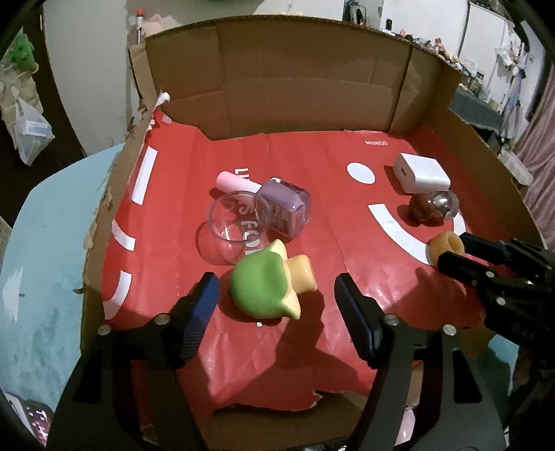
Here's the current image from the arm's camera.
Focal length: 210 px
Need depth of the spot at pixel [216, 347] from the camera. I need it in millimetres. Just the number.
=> 109
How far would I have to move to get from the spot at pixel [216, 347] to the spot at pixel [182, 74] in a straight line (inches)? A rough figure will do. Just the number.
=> 9
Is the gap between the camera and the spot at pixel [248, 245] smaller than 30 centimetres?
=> Yes.
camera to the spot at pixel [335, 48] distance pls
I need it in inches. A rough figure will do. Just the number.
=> 6
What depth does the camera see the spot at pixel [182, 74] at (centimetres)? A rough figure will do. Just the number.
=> 15
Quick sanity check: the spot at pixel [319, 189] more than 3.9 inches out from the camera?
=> Yes.
